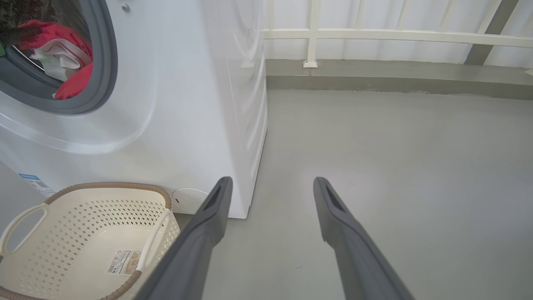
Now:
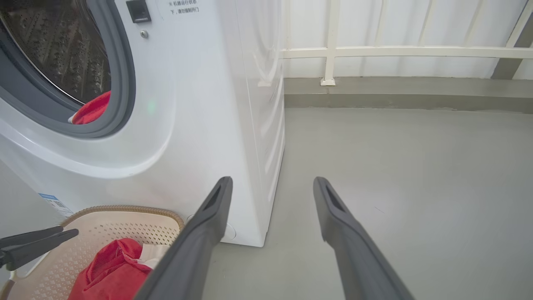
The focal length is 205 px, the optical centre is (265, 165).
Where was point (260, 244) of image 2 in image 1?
[244, 216]
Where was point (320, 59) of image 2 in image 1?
[302, 41]
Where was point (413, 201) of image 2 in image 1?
[383, 177]
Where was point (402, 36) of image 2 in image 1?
[382, 19]
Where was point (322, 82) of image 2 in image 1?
[305, 64]
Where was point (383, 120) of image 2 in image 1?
[361, 103]
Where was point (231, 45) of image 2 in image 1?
[209, 21]
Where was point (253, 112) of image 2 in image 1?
[233, 89]
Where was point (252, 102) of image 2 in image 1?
[231, 79]
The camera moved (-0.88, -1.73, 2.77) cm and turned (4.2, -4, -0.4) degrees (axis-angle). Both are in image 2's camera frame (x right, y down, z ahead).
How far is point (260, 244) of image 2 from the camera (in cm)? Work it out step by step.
Same point in image 1: (244, 216)
Lens distortion: small
With the camera's turn undone = (244, 216) rotated by (-4.2, 4, 0.4) degrees = (258, 232)
Shift in y = 232 - 244 = -12 px
Pixels from centre = 232 - 165 = 67 px
Depth = (focal length × move down - pixels from centre × move ahead) / shift = (205 × (-1.73) - 67 × 2.77) / (-12) = (-354.65 - 185.59) / (-12) = -540.24 / (-12) = 45.0 cm
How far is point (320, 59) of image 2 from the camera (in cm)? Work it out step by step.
Same point in image 1: (302, 41)
Lens distortion: small
With the camera's turn undone = (302, 41) rotated by (-4.2, 4, 0.4) degrees = (316, 59)
Shift in x = 316 - 320 = -4 px, too small to triangulate
Depth by eye ≈ 106.5 cm
